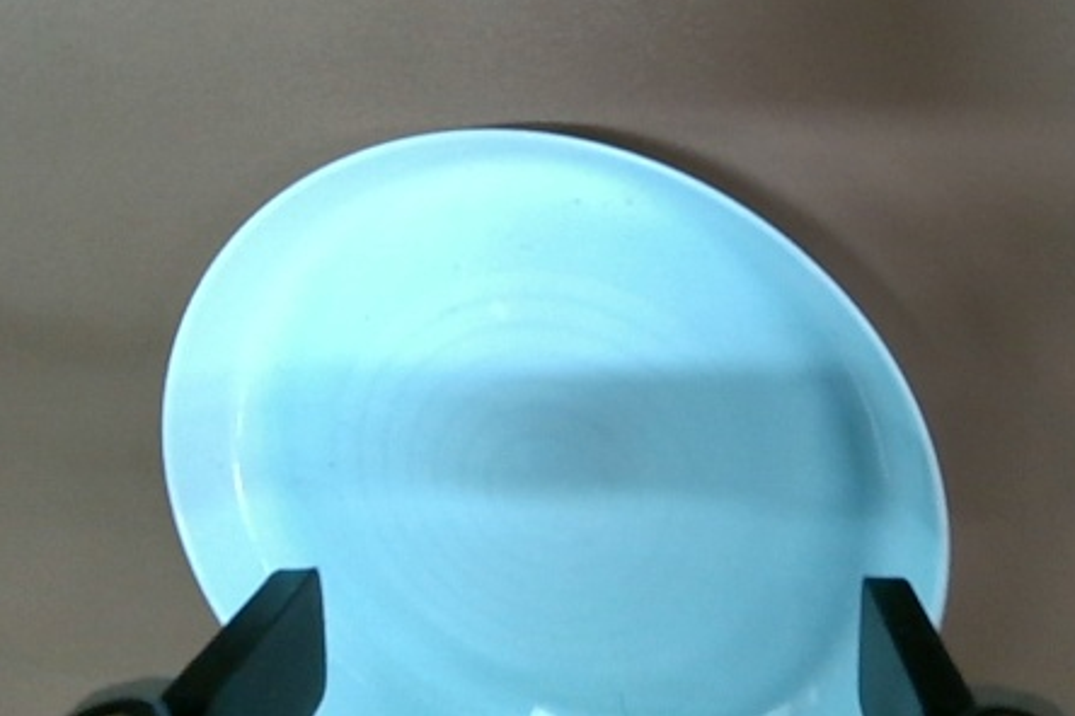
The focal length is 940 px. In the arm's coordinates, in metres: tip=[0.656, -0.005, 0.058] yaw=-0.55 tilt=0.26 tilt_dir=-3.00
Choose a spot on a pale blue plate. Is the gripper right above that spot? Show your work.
Pale blue plate: pixel (589, 451)
Spot straight below the gripper: (665, 445)
Error right in the image ≈ -0.019 m
Error up in the image ≈ -0.003 m
Image right, in the arm's axes = (cos(yaw), sin(yaw)) = (cos(-0.55), sin(-0.55)) = (0.853, -0.523)
Image up, in the arm's axes = (-sin(yaw), cos(yaw)) = (0.523, 0.853)
Move = error right · image right + error up · image up = -0.019 · (0.853, -0.523) + (-0.003) · (0.523, 0.853) = (-0.018, 0.007) m
Goal = tip + move = (0.656, -0.005) + (-0.018, 0.007) = (0.638, 0.002) m
Length of the move = √((-0.018)² + 0.007²) = 0.019 m
Lined up (within 0.02 m)? 0.019 < 0.02, so yes
